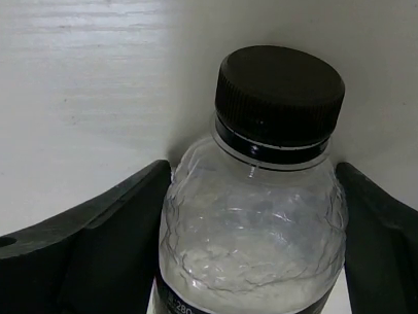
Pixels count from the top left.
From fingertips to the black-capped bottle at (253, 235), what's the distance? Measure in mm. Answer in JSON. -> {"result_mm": 42}
